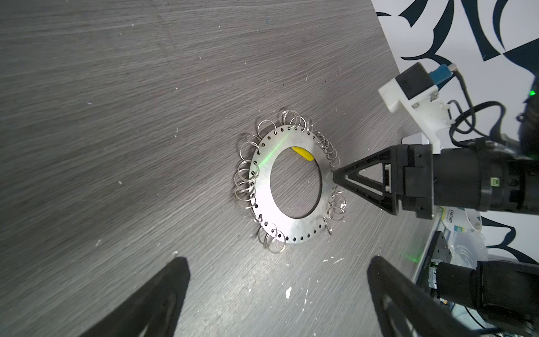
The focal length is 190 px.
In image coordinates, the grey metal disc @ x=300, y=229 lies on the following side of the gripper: right.
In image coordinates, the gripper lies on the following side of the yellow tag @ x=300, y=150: left.
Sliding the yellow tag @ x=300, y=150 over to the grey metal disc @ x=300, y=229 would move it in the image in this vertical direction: down.
